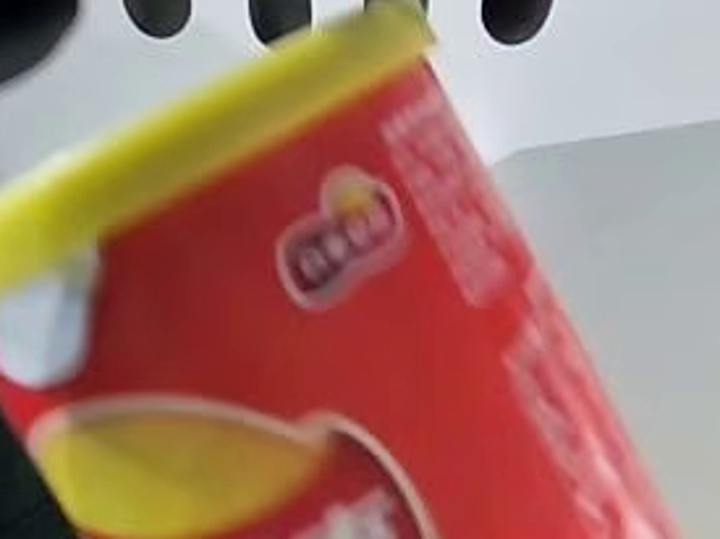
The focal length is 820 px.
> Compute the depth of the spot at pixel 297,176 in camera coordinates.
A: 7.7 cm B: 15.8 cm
A
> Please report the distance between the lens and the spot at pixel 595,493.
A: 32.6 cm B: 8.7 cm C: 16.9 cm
B
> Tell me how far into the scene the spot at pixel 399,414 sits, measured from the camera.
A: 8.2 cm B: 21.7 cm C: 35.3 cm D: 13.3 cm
A
